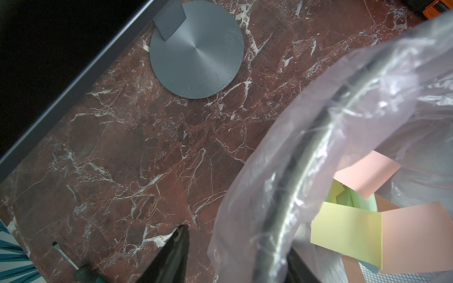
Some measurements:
what in-plane offset gets the end effector aligned with the small screwdriver near (82, 271) in the wrist cam view
Give it in mm. No need to be exact. Say it as you would aloud.

Two hundred seventy-four millimetres to the left, two hundred fifty-eight millimetres down

How far would my fingertips travel in a straight line to get to the pink note near (370, 172), in mm? No need to be exact. Say it as you would aloud.

One hundred ninety millimetres

How far does the hand have to reach forward to get level with the small screwdriver near (82, 271), in mm? No need to be exact. Say it as you would aloud.

One hundred two millimetres

